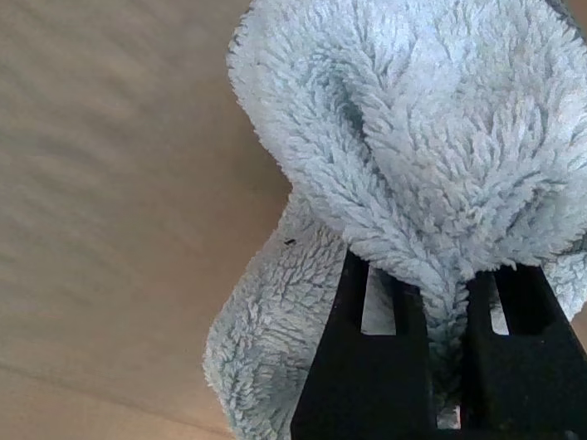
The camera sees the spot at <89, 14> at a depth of 8.0 inches.
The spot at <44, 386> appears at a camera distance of 8.5 inches.
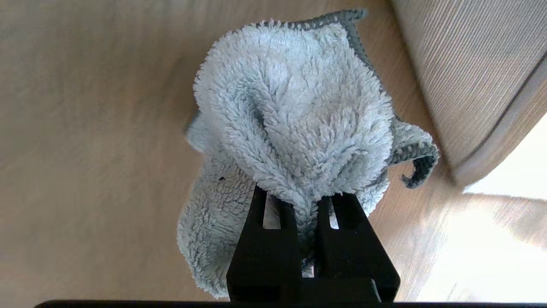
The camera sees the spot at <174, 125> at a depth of 8.7 inches.
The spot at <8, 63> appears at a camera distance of 6.7 inches.
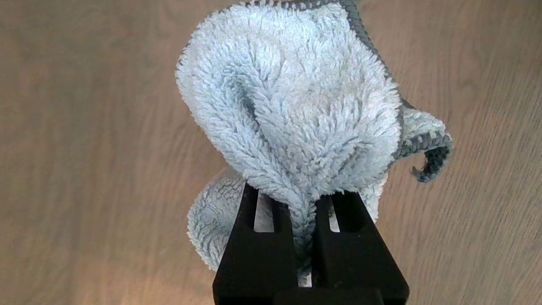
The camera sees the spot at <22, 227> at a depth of 12.4 inches.
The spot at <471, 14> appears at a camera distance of 12.6 inches.
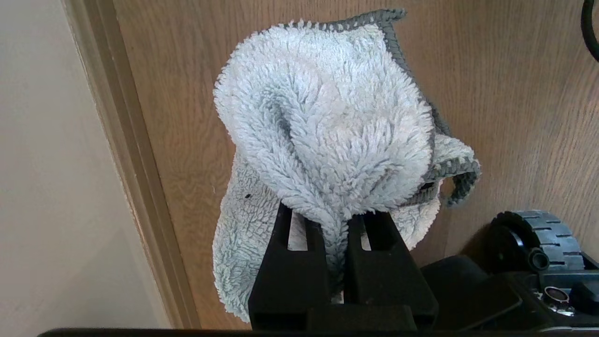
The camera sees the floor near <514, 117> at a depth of 17.6 inches.
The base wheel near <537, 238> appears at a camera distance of 16.5 inches.
